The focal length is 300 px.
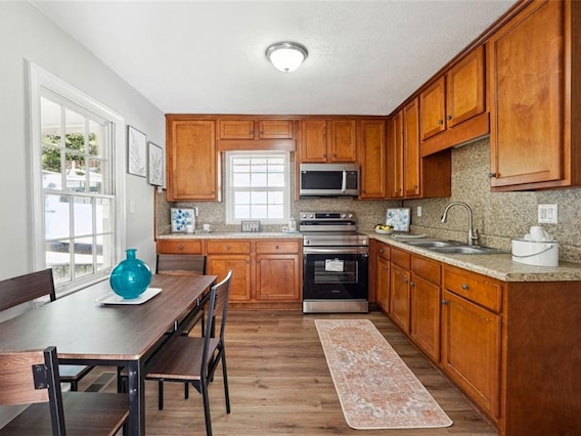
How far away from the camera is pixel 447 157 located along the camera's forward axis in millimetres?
3076

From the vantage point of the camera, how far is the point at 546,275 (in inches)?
58.7

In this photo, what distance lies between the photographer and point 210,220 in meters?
4.13

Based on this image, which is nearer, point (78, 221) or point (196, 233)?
point (78, 221)

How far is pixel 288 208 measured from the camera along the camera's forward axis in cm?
416

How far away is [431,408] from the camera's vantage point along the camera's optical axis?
1.85 m

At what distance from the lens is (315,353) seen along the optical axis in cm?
255

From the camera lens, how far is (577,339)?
1510mm

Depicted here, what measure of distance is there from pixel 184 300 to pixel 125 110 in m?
2.07

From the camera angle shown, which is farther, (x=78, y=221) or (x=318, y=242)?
(x=318, y=242)

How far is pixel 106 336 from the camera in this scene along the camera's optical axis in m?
1.16

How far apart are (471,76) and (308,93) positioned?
146 cm

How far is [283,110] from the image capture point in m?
3.65

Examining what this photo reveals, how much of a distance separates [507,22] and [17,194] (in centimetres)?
301

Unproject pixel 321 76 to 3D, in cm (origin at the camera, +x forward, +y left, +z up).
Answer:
(270, -27, 126)

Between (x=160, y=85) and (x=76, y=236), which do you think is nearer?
(x=76, y=236)

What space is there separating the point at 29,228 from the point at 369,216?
3.55 metres

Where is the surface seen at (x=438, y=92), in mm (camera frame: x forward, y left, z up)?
(2666, -1289, 1095)

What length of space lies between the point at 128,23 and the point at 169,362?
80.8 inches

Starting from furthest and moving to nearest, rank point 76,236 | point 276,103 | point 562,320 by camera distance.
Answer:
1. point 276,103
2. point 76,236
3. point 562,320

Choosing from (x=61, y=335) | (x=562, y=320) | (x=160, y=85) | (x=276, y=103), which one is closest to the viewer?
(x=61, y=335)

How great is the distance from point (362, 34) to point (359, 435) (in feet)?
8.07

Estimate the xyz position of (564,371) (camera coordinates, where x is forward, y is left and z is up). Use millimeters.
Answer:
(1516, -1354, -757)
